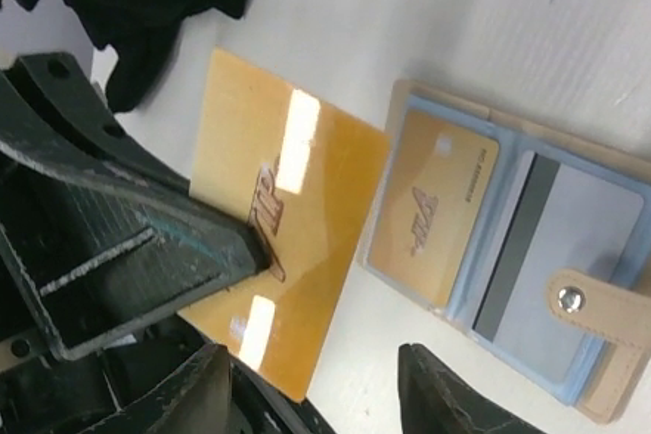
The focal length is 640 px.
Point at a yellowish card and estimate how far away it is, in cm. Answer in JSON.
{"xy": [445, 155], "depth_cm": 29.7}
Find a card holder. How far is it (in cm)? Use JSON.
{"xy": [628, 316], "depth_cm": 22.8}
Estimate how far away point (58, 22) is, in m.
0.605
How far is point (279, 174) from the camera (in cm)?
15.6
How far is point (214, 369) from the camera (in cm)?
12.4
